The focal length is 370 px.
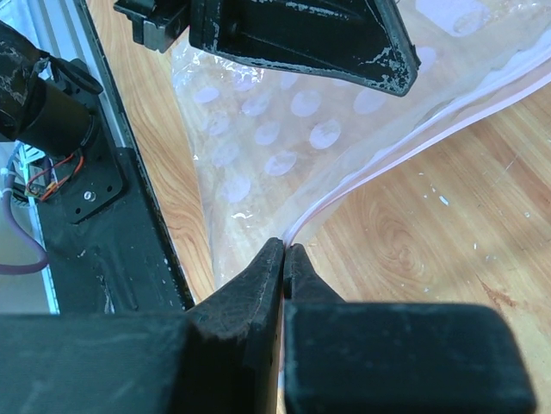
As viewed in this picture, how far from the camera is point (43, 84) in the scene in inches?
13.63

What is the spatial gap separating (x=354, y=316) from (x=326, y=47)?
12.5 centimetres

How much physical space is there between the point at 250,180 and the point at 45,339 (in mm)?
289

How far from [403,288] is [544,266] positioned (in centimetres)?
9.1

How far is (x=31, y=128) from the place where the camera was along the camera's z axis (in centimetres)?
34.6

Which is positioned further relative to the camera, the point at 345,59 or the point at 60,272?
the point at 60,272

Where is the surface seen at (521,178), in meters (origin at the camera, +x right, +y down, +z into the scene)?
(0.172, -0.020, 0.245)

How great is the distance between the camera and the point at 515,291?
0.751ft

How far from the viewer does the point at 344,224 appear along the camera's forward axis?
0.282m

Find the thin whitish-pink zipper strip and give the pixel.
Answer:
(387, 155)

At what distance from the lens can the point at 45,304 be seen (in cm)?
36.3

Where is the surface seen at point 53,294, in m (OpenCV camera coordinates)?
(-0.211, 0.083, 0.365)

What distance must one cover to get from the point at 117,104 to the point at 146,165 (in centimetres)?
9.2

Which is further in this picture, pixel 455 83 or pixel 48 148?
pixel 48 148

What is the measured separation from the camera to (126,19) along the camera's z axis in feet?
1.472

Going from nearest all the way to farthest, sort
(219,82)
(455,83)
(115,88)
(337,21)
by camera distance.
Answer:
(337,21)
(455,83)
(219,82)
(115,88)

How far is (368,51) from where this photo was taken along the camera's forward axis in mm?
136

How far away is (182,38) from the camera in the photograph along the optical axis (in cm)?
39.9
